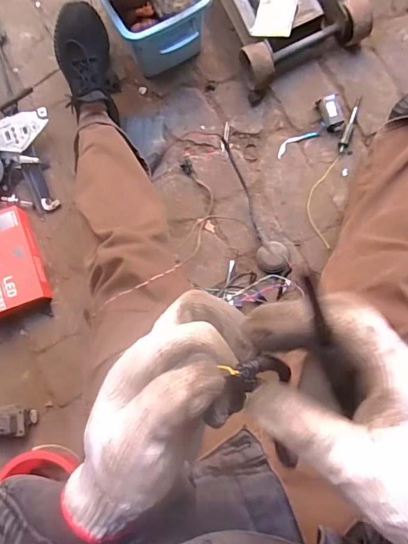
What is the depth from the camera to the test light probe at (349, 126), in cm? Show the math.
Edges: (360, 98), (340, 154)
Actual span parallel to the image plane ≈ 12.1 cm
Span in pixels = √((360 − 340)² + (154 − 98)²) = 59 px
Focal length ≈ 440 px
Distance from the camera = focal length × actual span ÷ span in pixels = 440 × 12.1 ÷ 59 = 90.2 cm
